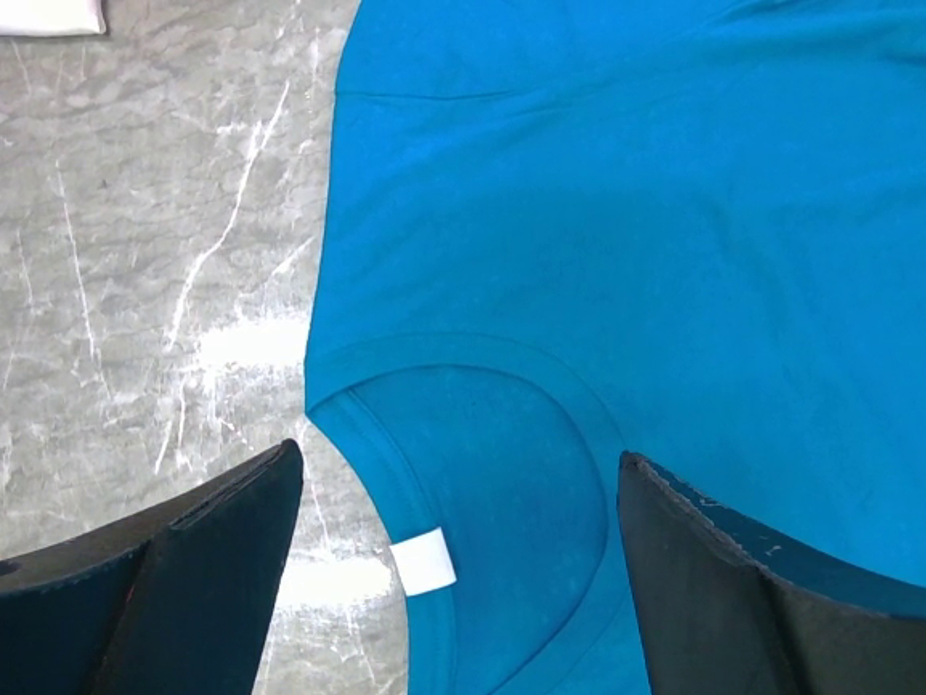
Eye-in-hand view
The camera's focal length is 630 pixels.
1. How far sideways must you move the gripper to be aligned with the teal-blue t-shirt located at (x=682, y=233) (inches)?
right: 3.8
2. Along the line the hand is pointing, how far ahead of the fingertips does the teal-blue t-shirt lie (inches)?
6.4
